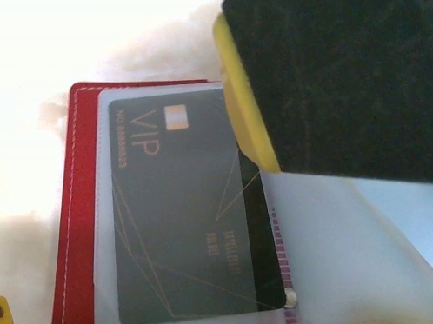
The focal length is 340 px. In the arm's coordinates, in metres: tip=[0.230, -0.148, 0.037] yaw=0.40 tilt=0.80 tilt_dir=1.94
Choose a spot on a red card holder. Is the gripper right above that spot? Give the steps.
Red card holder: at (76, 241)
Going straight down, the gripper lands at: (179, 315)
Error right in the image ≈ -0.038 m
Error up in the image ≈ 0.025 m
Image right, in the arm's axes = (cos(yaw), sin(yaw)) = (cos(0.40), sin(0.40)) = (0.921, 0.389)
Image up, in the arm's axes = (-sin(yaw), cos(yaw)) = (-0.389, 0.921)
Move = error right * image right + error up * image up = -0.038 * (0.921, 0.389) + 0.025 * (-0.389, 0.921) = (-0.045, 0.008) m
Goal = tip + move = (0.230, -0.148) + (-0.045, 0.008) = (0.185, -0.140) m
Distance to move = sqrt((-0.045)^2 + 0.008^2) = 0.046 m
Lined up (within 0.02 m)? 0.046 >= 0.02, so no
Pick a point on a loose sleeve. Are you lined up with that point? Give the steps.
Loose sleeve: at (358, 241)
Going straight down, the gripper lands at: (179, 315)
Error right in the image ≈ 0.046 m
Error up in the image ≈ 0.019 m
Image right, in the arm's axes = (cos(yaw), sin(yaw)) = (cos(0.40), sin(0.40)) = (0.921, 0.389)
Image up, in the arm's axes = (-sin(yaw), cos(yaw)) = (-0.389, 0.921)
Move = error right * image right + error up * image up = 0.046 * (0.921, 0.389) + 0.019 * (-0.389, 0.921) = (0.035, 0.035) m
Goal = tip + move = (0.230, -0.148) + (0.035, 0.035) = (0.265, -0.113) m
Distance to move = sqrt(0.035^2 + 0.035^2) = 0.049 m
Lined up (within 0.02 m)? 0.049 >= 0.02, so no
